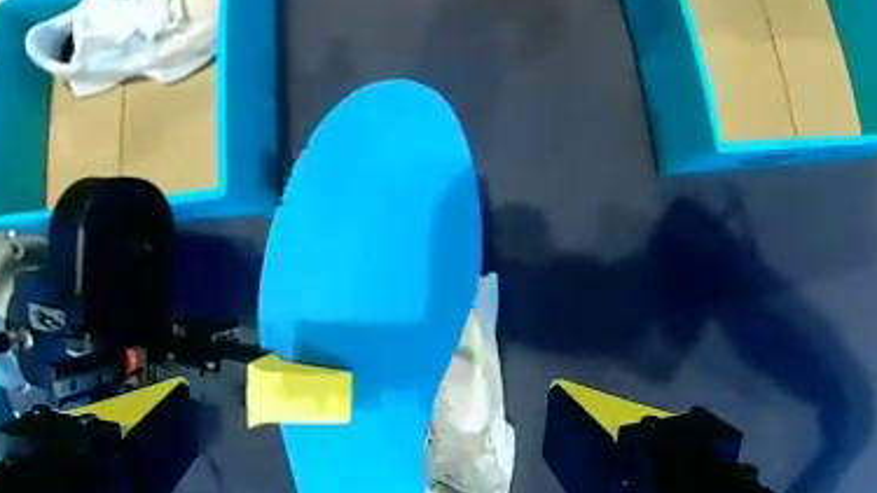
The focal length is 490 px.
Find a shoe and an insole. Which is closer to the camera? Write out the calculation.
Shoe: pixel (475, 428), depth: about 39.1 cm
Insole: pixel (377, 267), depth: about 19.1 cm
Comparison: 19.1 < 39.1
Closer to the camera: insole
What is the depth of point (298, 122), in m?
0.530
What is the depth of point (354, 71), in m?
0.524
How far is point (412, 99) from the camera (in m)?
0.206
